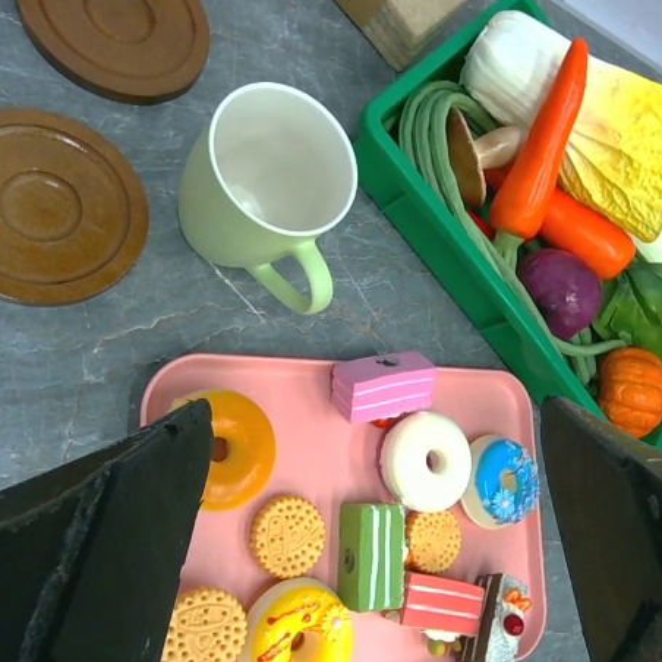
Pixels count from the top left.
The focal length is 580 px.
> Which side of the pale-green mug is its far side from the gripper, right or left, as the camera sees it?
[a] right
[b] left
b
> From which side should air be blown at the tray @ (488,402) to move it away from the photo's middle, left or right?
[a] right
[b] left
b
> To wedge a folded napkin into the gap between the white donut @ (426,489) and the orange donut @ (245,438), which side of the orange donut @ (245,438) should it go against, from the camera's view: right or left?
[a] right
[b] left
a
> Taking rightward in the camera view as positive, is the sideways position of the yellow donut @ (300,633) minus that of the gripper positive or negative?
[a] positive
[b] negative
b
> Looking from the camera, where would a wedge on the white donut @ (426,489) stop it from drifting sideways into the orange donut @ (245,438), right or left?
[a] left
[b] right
a
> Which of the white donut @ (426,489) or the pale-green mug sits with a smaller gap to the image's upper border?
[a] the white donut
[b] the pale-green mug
b
